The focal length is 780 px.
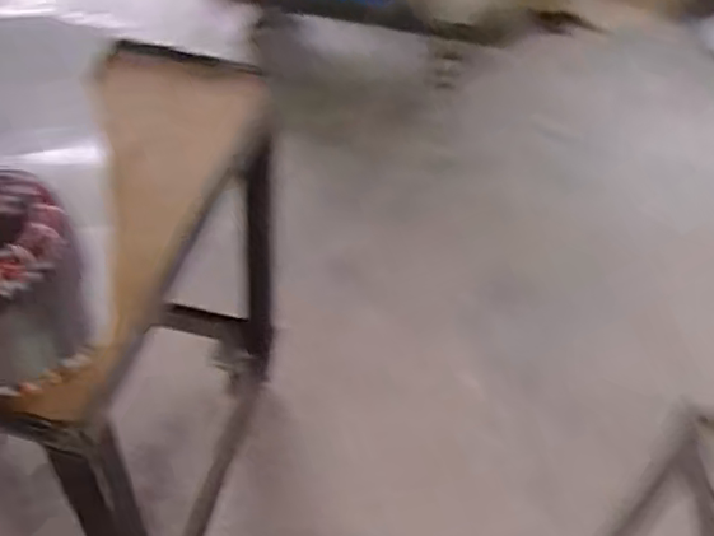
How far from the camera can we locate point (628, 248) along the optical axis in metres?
1.97

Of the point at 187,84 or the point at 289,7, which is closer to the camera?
the point at 187,84

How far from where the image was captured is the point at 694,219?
6.285 feet

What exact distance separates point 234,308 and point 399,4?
1449mm

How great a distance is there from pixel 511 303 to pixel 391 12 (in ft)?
3.80

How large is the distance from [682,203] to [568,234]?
0.28 meters

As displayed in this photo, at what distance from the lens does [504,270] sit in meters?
2.05

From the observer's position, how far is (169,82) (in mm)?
1185

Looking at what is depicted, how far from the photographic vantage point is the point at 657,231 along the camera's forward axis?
1.94m

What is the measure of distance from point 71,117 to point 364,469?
43.00 inches

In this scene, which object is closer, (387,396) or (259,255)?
(259,255)

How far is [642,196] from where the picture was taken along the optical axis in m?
1.95

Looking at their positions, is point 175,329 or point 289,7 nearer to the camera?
point 175,329

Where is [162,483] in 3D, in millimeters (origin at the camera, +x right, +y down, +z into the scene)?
(-399, 441, 1587)

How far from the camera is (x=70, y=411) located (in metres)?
0.75

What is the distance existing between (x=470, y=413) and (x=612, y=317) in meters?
0.43

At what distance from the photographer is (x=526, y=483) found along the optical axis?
178.7 cm

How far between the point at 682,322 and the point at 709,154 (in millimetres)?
407

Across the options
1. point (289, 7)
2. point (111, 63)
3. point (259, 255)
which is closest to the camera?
point (111, 63)

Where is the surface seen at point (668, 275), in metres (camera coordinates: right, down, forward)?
(0.757, 0.019, 1.934)

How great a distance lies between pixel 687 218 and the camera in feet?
6.30

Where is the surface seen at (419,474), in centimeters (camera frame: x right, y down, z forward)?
(14.4, 47.6, 181.3)

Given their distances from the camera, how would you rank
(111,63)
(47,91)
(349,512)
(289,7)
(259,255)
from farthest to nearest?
(289,7) → (349,512) → (259,255) → (111,63) → (47,91)
